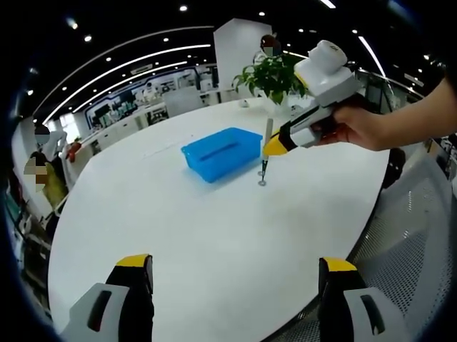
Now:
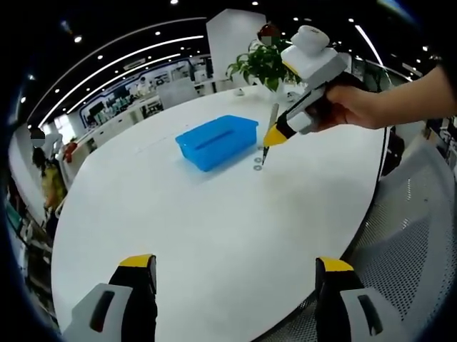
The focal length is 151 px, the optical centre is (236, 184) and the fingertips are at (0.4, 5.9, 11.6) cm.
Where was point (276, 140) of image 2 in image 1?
[276, 151]
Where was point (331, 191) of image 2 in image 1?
[333, 206]
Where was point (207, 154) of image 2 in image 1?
[212, 166]
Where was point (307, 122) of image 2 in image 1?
[310, 138]
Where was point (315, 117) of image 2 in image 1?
[318, 134]
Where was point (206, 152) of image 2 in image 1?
[211, 163]
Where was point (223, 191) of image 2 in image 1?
[226, 203]
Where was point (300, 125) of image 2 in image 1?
[303, 141]
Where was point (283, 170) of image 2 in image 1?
[287, 185]
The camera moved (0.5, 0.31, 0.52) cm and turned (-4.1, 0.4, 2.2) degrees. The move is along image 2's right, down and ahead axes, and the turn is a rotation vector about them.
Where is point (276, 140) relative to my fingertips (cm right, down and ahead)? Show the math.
Same point in image 1: (276, 151)
Lens distortion: small
With the camera's turn undone = (276, 151) rotated by (4.1, -0.4, -2.2) degrees = (274, 138)
Parallax in x = 274 - 276 = -2 px, too small to triangulate
Depth ~ 21.3 cm
Right of the camera ~ 6.0 cm
Down from the camera ~ -6.6 cm
From the fingertips = (right, down, depth) - fingertips = (6.0, -6.6, 21.3) - (0.4, 5.9, 11.6) = (5.6, -12.5, 9.7) cm
Is that point where the fingertips would close? no
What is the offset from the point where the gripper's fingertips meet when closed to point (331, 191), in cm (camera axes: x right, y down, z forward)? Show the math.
Same point in image 1: (333, 206)
Lens distortion: too large to triangulate
Depth ~ 22.2 cm
Right of the camera ~ 16.2 cm
Down from the camera ~ 1.1 cm
From the fingertips = (right, down, depth) - fingertips = (16.2, 1.1, 22.2) - (0.4, 5.9, 11.6) = (15.8, -4.8, 10.6) cm
Is that point where the fingertips would close? no
